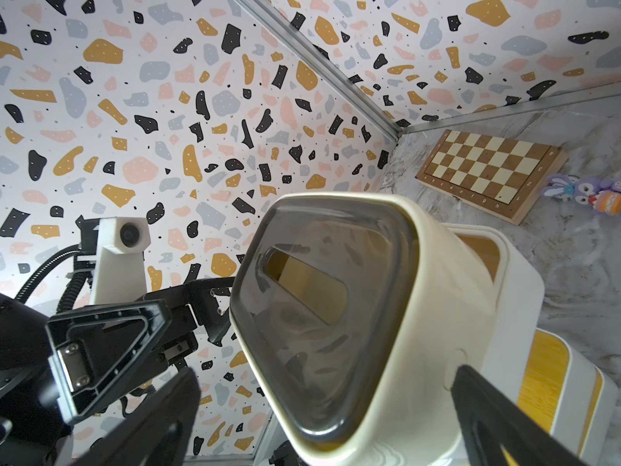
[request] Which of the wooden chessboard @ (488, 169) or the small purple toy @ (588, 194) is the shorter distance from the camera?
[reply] the small purple toy
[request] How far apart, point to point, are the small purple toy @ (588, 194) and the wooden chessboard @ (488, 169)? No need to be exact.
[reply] 15 centimeters
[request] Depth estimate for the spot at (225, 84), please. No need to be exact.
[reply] 61 centimeters
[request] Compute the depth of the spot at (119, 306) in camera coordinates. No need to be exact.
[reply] 18 centimeters
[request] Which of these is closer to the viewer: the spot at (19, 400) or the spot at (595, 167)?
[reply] the spot at (19, 400)
